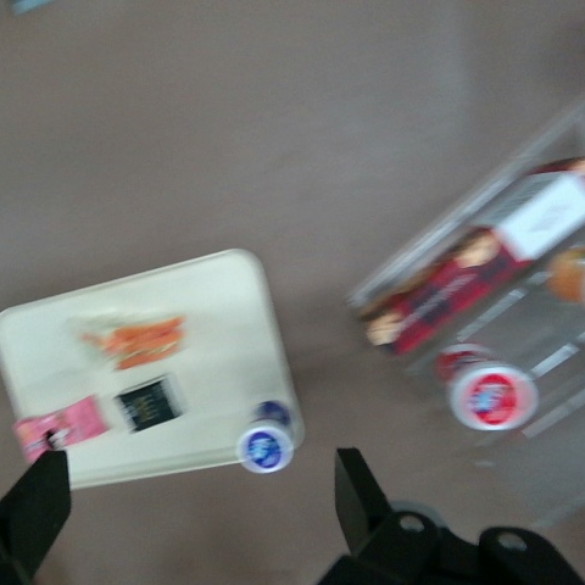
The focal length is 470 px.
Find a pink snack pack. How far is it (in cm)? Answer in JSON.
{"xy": [77, 423], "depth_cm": 60.7}
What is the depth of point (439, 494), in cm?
56.8
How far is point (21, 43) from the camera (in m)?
0.580
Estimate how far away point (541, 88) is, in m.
0.484
